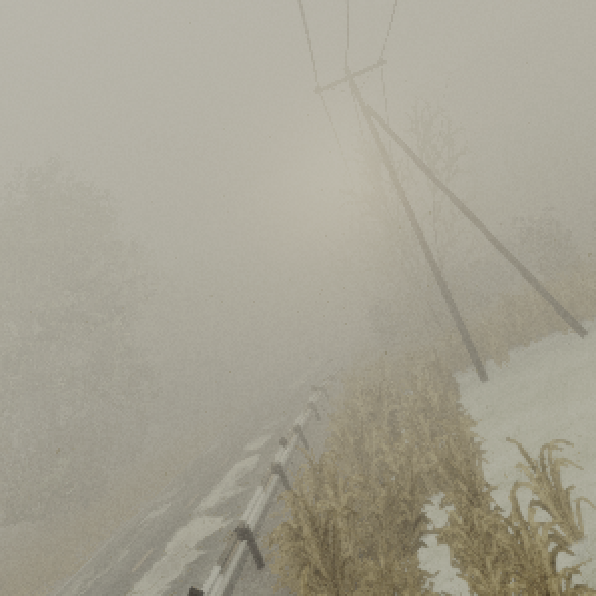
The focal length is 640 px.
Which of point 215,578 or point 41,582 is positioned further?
point 41,582

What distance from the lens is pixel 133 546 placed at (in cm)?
2250

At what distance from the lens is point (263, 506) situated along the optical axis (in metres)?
20.0

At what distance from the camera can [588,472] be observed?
13637 mm

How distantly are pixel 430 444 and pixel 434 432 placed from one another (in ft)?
11.6

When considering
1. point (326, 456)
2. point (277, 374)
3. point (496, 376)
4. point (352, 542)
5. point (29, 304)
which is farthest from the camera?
point (277, 374)

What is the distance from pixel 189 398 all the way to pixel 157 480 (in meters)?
18.3

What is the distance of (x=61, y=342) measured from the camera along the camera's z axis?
105 feet

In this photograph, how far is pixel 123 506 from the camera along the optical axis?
32557mm

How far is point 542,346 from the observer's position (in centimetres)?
2487

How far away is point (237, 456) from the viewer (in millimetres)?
29870

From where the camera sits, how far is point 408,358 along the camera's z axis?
1049 inches

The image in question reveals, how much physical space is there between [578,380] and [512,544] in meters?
11.2

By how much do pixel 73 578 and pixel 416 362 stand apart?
46.0 feet

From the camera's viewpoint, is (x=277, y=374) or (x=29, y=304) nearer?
(x=29, y=304)

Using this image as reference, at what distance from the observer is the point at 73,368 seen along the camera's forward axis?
108ft

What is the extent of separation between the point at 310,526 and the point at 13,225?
2868 cm

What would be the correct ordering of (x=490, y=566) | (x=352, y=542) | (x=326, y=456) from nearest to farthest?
(x=490, y=566) < (x=352, y=542) < (x=326, y=456)

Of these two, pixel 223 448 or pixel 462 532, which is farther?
pixel 223 448
